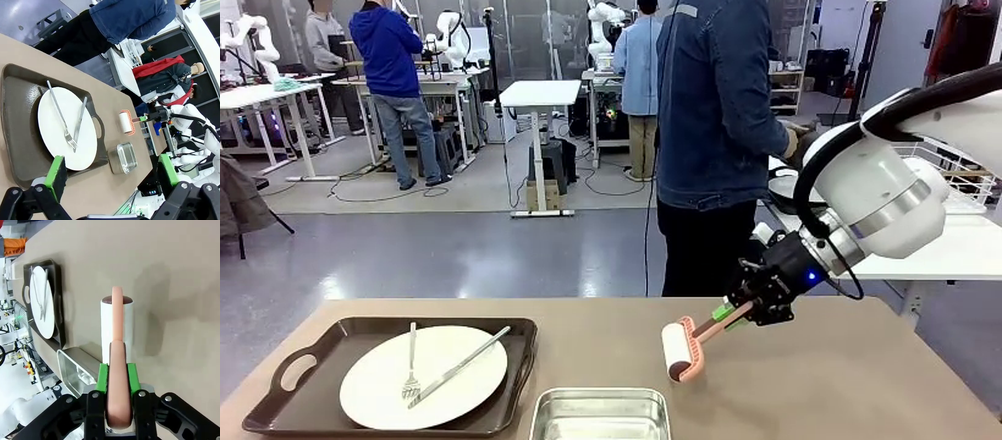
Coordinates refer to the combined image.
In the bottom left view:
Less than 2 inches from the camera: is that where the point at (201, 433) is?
no

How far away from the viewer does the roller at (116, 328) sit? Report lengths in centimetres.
18 centimetres

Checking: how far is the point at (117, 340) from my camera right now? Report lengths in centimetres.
18 centimetres

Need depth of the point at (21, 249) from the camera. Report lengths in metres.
2.45 metres

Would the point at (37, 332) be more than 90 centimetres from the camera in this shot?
no

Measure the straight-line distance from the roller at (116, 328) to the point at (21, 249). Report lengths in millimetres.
3141 millimetres

